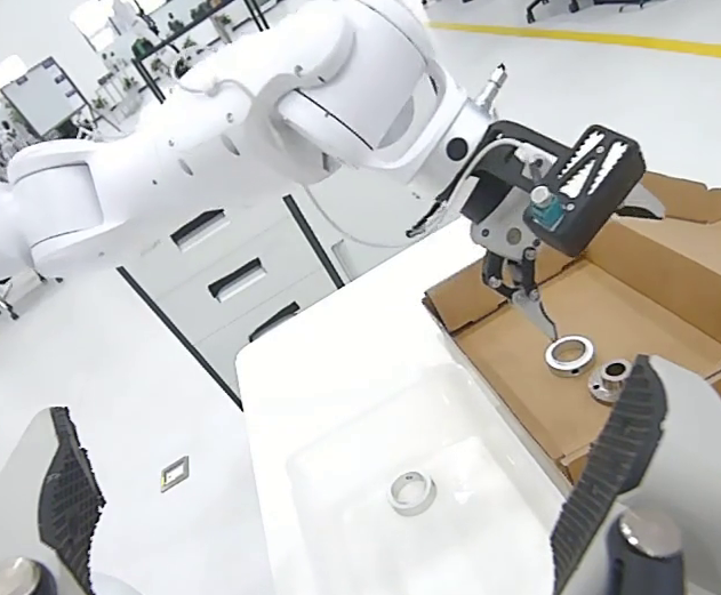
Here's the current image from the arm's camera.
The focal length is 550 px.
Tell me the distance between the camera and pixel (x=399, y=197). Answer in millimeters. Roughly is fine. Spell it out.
one thousand one hundred sixty-three millimetres

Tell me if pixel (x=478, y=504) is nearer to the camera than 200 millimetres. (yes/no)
no

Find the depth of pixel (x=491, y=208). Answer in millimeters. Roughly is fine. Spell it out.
four hundred ten millimetres

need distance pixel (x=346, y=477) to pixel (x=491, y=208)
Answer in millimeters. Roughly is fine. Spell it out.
three hundred forty-four millimetres

